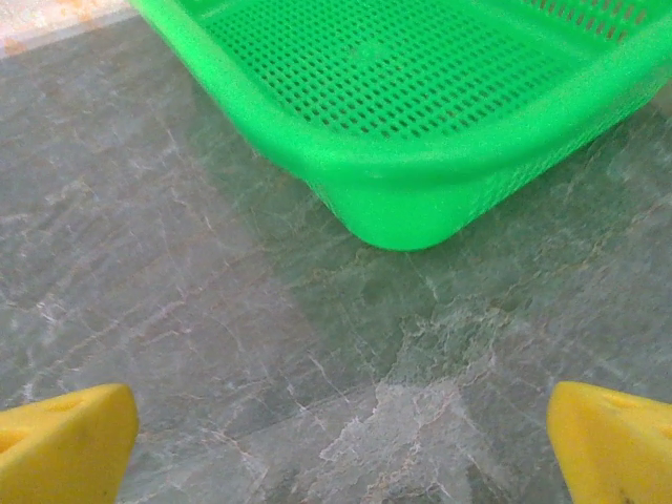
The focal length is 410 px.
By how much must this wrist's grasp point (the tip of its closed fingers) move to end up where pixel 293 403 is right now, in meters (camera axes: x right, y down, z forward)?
(-0.019, 0.028, 0.074)

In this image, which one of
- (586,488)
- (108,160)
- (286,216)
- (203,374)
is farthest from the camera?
(108,160)

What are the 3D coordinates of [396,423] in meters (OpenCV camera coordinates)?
(0.022, 0.068, 0.158)

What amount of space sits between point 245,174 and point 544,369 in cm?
18.5

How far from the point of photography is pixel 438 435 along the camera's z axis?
15.4 cm

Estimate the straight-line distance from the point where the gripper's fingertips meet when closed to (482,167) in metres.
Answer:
0.07

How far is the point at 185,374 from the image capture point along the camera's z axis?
0.18m

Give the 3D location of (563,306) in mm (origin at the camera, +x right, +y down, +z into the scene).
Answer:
(96, 25, 175)

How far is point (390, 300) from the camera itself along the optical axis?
187 millimetres

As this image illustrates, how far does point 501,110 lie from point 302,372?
18.4cm

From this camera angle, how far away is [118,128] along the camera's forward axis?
28.6cm

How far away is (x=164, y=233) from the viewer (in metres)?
0.23

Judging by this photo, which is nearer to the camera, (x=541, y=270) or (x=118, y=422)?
(x=118, y=422)

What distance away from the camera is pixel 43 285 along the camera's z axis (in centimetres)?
21.7

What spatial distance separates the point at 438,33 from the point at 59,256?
284 millimetres

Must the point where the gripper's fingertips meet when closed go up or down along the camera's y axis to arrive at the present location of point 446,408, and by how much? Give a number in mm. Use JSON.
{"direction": "down", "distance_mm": 27}

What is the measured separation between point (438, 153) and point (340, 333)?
0.10m

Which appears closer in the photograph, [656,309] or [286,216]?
[656,309]

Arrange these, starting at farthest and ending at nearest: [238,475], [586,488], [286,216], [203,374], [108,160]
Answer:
[108,160]
[286,216]
[203,374]
[238,475]
[586,488]

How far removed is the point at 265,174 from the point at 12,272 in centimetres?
14.9

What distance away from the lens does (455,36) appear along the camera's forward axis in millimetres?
286

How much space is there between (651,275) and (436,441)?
0.393 feet

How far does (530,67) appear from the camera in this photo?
256mm

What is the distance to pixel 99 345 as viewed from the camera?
0.19 metres

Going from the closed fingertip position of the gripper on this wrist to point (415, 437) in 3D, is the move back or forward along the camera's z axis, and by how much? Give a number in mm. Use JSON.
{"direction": "forward", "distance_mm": 61}

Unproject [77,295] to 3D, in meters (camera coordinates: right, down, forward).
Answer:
(-0.136, 0.024, 0.210)
